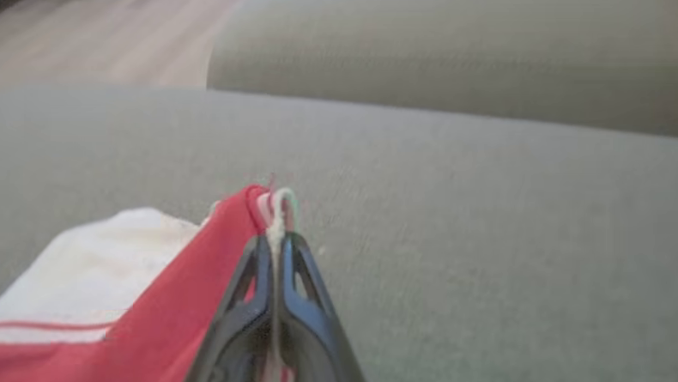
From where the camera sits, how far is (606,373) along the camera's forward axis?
0.175 m

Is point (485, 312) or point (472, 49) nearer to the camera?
point (485, 312)

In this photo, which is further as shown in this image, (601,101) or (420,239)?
(601,101)

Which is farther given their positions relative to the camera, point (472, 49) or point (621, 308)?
point (472, 49)

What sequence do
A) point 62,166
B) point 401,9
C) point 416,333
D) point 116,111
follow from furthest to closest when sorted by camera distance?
point 401,9 → point 116,111 → point 62,166 → point 416,333

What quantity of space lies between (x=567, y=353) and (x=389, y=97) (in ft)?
1.156

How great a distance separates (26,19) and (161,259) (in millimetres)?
2179

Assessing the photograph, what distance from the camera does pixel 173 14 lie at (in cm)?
154.9

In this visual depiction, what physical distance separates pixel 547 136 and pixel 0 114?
19.70 inches

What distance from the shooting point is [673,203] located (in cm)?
24.4

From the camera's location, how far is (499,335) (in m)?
0.188

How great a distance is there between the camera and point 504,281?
208 mm

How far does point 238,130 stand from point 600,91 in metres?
0.349

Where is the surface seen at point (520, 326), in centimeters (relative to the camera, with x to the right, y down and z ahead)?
(7.7, 5.8, 19.1)

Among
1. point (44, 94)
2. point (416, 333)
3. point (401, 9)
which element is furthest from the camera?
point (401, 9)

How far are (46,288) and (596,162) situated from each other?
1.011 ft

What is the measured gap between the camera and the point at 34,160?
319 millimetres

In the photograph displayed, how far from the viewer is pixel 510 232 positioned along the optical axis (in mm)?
231

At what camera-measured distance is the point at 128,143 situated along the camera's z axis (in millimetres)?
325

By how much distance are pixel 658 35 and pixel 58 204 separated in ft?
1.830

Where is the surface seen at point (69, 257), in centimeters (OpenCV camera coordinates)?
(-13.8, 3.4, 19.8)

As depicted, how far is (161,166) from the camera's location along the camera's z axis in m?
0.296

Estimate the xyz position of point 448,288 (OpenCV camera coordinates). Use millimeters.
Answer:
(51, 46, 207)
